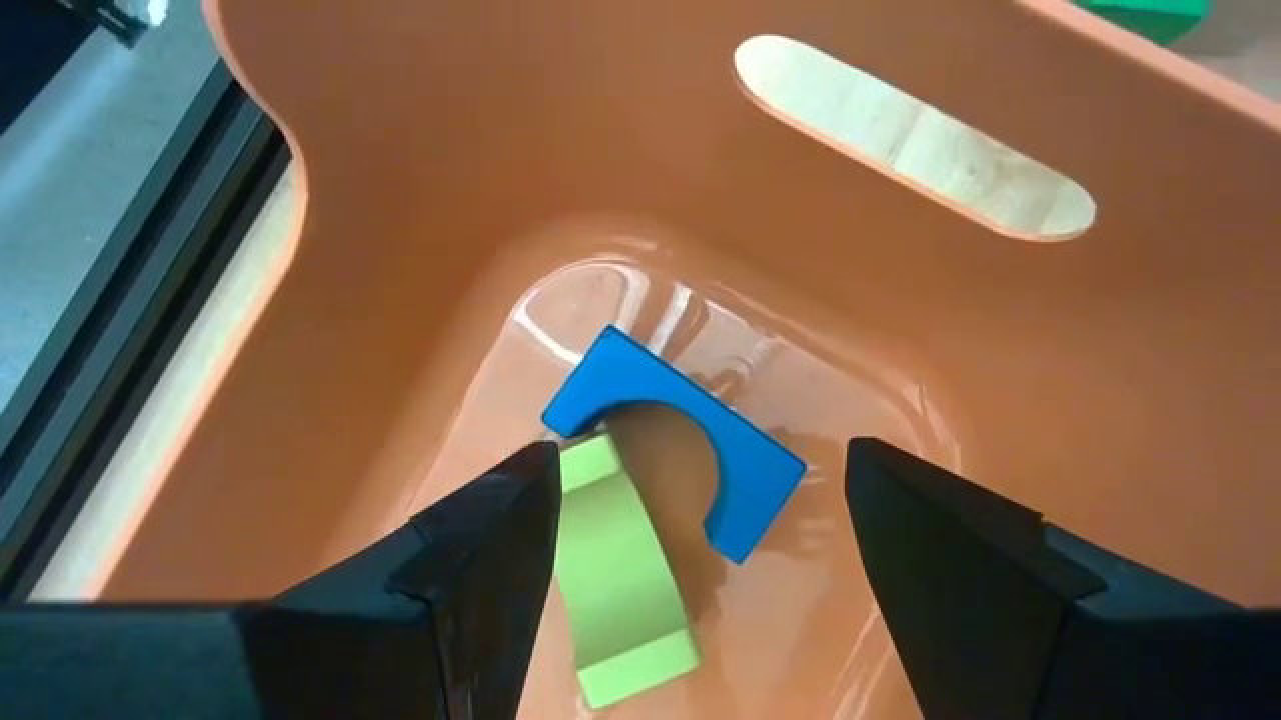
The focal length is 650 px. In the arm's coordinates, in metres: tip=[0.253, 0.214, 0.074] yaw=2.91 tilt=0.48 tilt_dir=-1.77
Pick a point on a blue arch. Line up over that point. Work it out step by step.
Blue arch: at (621, 377)
Going straight down, the gripper lands at: (687, 467)
Error right in the image ≈ -0.017 m
Error up in the image ≈ 0.023 m
Image right, in the arm's axes = (cos(yaw), sin(yaw)) = (cos(2.91), sin(2.91)) = (-0.973, 0.230)
Image up, in the arm's axes = (-sin(yaw), cos(yaw)) = (-0.230, -0.973)
Move = error right * image right + error up * image up = -0.017 * (-0.973, 0.230) + 0.023 * (-0.230, -0.973) = (0.011, -0.026) m
Target = tip + move = (0.253, 0.214) + (0.011, -0.026) = (0.264, 0.188) m
Length of the move = sqrt(0.011^2 + (-0.026)^2) = 0.028 m
Lined up to begin with (within 0.02 m)? 0.028 >= 0.02, so no
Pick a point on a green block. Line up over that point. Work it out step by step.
Green block: at (629, 627)
Going straight down, the gripper lands at: (687, 467)
Error right in the image ≈ -0.016 m
Error up in the image ≈ -0.038 m
Image right, in the arm's axes = (cos(yaw), sin(yaw)) = (cos(2.91), sin(2.91)) = (-0.973, 0.230)
Image up, in the arm's axes = (-sin(yaw), cos(yaw)) = (-0.230, -0.973)
Move = error right * image right + error up * image up = -0.016 * (-0.973, 0.230) + (-0.038) * (-0.230, -0.973) = (0.024, 0.033) m
Target = tip + move = (0.253, 0.214) + (0.024, 0.033) = (0.277, 0.247) m
Length of the move = sqrt(0.024^2 + 0.033^2) = 0.041 m
Lined up to begin with (within 0.02 m)? 0.041 >= 0.02, so no
